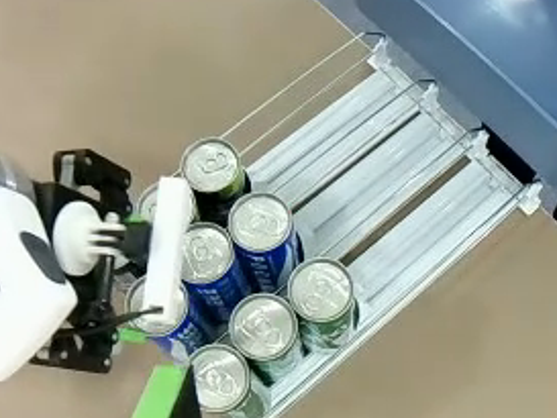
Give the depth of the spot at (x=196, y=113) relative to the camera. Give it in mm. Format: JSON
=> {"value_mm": 797}
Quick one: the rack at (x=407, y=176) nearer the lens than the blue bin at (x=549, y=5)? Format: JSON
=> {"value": false}
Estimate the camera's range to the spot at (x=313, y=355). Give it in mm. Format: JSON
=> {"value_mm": 672}
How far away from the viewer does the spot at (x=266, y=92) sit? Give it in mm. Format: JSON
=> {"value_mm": 797}
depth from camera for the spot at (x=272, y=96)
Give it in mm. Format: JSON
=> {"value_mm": 795}
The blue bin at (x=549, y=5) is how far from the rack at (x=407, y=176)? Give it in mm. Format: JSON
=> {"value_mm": 236}
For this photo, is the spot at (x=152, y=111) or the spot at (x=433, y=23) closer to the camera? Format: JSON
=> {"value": "spot at (x=433, y=23)"}
